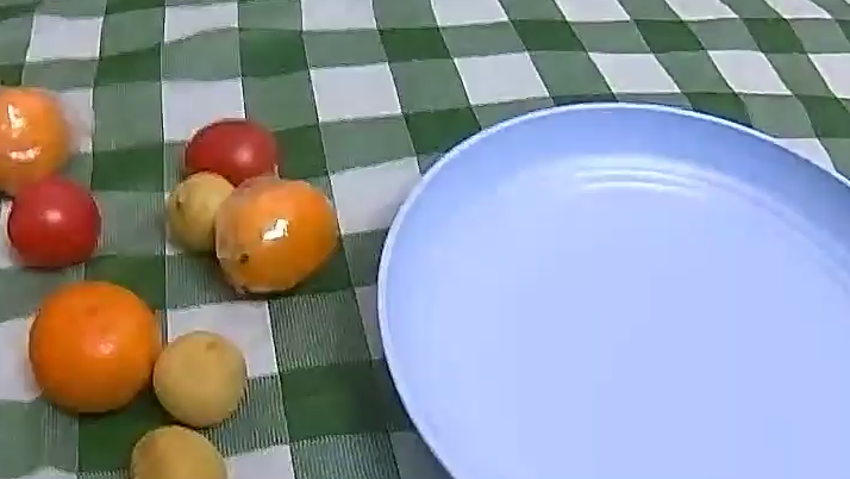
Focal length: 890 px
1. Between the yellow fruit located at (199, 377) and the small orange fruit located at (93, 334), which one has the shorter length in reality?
The yellow fruit
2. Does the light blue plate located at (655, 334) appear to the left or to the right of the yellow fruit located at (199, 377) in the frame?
Right
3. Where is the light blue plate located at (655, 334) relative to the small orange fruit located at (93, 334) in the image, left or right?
Right
